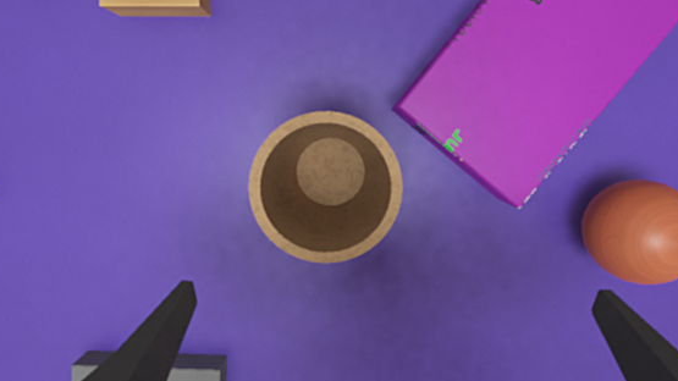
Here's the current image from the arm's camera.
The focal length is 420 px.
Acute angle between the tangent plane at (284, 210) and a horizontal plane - 85°
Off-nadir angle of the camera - 9°
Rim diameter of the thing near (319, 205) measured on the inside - 42 mm
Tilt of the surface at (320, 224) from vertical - 8°
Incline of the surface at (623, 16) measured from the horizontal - 0°
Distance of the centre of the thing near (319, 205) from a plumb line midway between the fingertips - 33 mm
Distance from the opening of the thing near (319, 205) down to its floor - 51 mm
